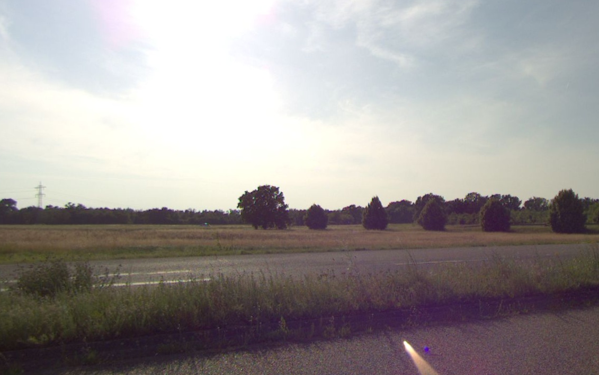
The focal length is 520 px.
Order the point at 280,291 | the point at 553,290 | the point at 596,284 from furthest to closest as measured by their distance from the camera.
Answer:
the point at 596,284, the point at 553,290, the point at 280,291

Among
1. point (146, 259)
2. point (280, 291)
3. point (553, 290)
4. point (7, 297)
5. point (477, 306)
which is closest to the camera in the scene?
point (7, 297)

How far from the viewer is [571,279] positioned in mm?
8539

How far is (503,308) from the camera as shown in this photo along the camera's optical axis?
7.26 metres

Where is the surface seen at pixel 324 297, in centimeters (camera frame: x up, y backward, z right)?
(-139, -683, 34)

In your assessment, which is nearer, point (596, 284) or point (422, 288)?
point (422, 288)

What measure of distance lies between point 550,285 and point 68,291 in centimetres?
716

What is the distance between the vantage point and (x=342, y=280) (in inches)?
307

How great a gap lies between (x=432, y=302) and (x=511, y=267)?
2.28 metres

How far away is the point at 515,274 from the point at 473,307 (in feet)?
5.18

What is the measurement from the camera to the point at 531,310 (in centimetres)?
736

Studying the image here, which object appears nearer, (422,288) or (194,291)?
(194,291)

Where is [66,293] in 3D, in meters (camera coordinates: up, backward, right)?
(-1.22, -6.44, -2.76)

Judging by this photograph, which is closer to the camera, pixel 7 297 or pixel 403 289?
pixel 7 297

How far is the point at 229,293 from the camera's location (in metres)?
6.49

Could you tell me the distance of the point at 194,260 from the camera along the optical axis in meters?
13.5

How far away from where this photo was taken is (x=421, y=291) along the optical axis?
7.34m

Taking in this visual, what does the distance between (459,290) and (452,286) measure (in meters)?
0.14

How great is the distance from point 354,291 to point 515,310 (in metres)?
2.40

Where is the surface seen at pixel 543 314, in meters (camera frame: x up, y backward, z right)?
(-1.71, -7.01, 3.42)

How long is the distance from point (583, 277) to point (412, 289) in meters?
3.65

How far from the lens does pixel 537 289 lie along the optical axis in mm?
8160

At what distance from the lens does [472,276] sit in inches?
318
